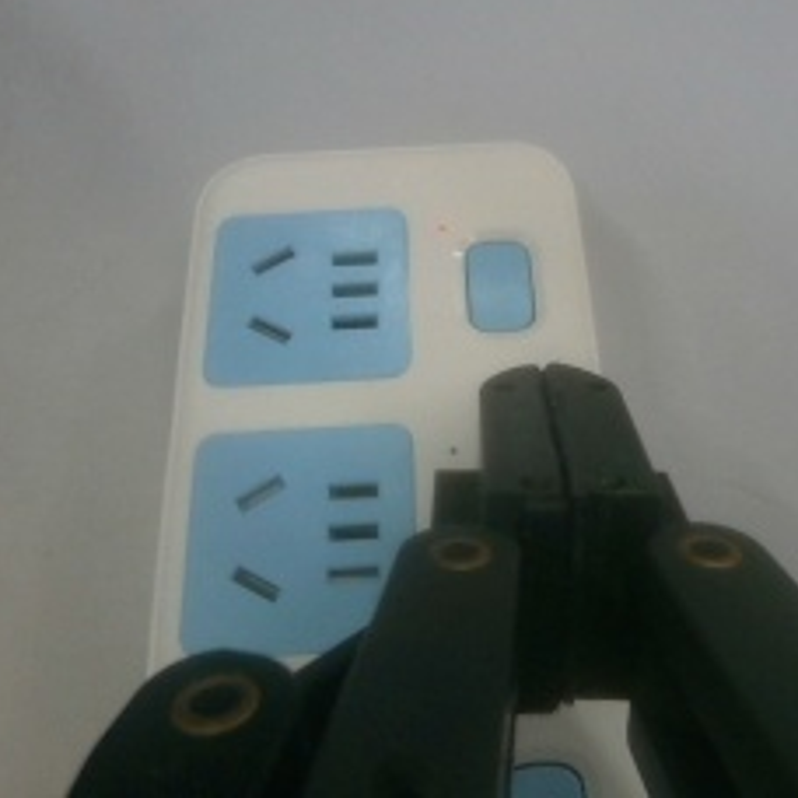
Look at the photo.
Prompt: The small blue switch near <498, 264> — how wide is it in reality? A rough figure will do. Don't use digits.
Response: one centimetre

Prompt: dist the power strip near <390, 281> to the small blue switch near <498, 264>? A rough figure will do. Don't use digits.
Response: two centimetres

